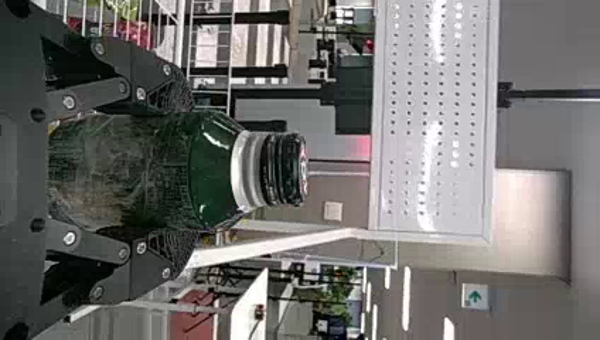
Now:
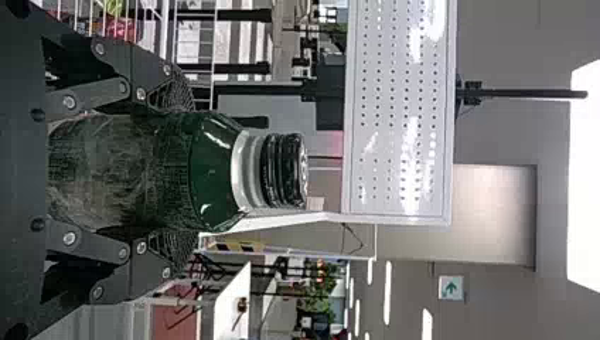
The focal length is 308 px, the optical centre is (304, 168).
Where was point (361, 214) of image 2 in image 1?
[391, 231]
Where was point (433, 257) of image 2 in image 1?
[457, 266]
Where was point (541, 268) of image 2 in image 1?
[577, 279]
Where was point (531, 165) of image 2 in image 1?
[564, 169]
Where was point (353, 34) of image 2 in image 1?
[381, 35]
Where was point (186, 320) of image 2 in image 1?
[202, 324]
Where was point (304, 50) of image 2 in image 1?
[321, 51]
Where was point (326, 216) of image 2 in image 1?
[353, 232]
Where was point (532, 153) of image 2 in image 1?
[567, 158]
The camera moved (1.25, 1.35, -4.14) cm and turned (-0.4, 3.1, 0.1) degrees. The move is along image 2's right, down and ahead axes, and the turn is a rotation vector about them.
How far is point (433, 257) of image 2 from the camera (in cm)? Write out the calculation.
Match in image 1: (457, 266)
Lens distortion: small
Corrected for the turn = (457, 266) rotated by (0.4, -3.1, -0.1) degrees = (437, 261)
Parallax in x = 437 − 433 = 4 px, too small to triangulate
Depth by eye ≈ 210.1 cm
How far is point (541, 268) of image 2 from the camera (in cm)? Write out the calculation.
Match in image 1: (577, 279)
Lens distortion: small
Corrected for the turn = (577, 279) rotated by (0.4, -3.1, -0.1) degrees = (548, 271)
Parallax in x = 548 − 541 = 7 px, too small to triangulate
Depth by eye ≈ 200.5 cm
